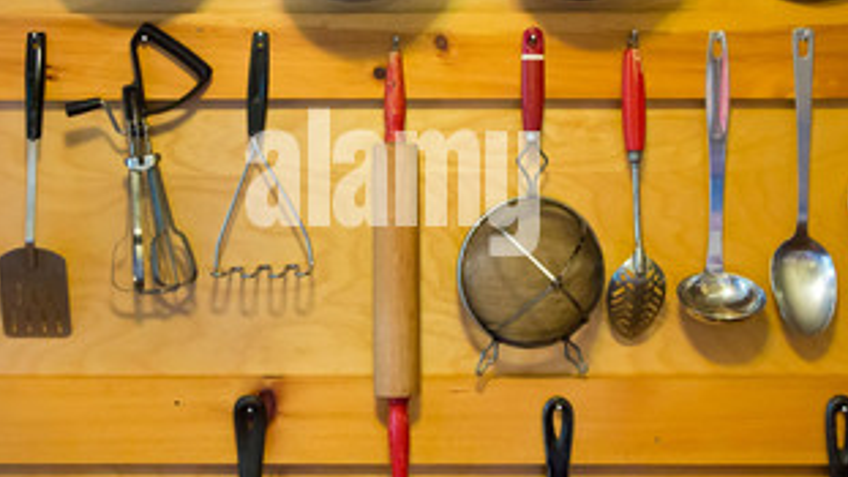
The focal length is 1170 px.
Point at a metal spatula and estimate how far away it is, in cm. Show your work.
Position in the image: (31, 263)
Endpoints: (34, 34), (34, 336)
Size in the image = 336 − 34 = 302 px
Real size ≈ 31.3 cm
Depth = focal length × real size ÷ size in the image = 1170 × 31.3 ÷ 302 = 121.3 cm
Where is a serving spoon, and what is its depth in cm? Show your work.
Position in the image: (803, 252)
Endpoints: (803, 28), (805, 333)
Size in the image = √((805 − 803)² + (333 − 28)²) = 305 px
Real size ≈ 31.5 cm
Depth = focal length × real size ÷ size in the image = 1170 × 31.5 ÷ 305 = 120.8 cm
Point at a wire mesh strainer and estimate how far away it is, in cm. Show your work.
Position in the image: (530, 249)
Endpoints: (530, 347), (535, 28)
Size in the image = √((535 − 530)² + (347 − 28)²) = 319 px
Real size ≈ 32.9 cm
Depth = focal length × real size ÷ size in the image = 1170 × 32.9 ÷ 319 = 120.7 cm
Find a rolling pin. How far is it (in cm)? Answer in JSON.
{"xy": [394, 268], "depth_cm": 117.2}
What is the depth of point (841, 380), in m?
1.197
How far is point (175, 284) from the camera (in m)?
1.202
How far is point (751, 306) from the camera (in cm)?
119.8
